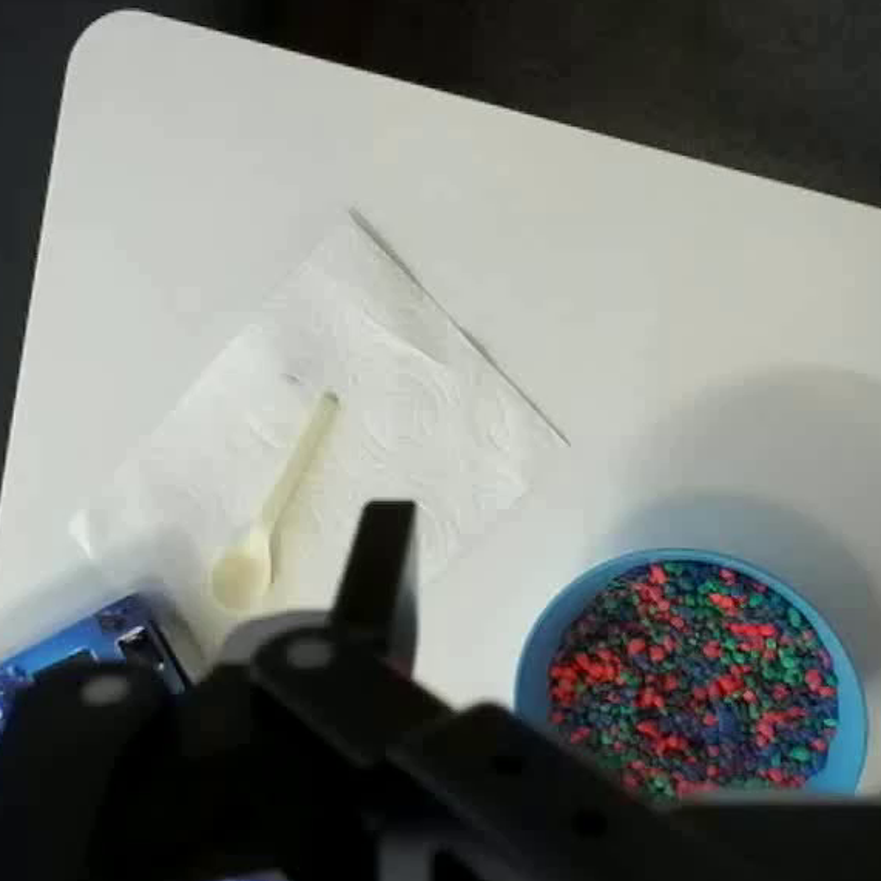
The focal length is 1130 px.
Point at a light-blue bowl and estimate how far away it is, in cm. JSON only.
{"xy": [698, 678], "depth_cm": 59.2}
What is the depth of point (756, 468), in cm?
60.1
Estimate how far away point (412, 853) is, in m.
0.10
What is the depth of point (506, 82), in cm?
132.2
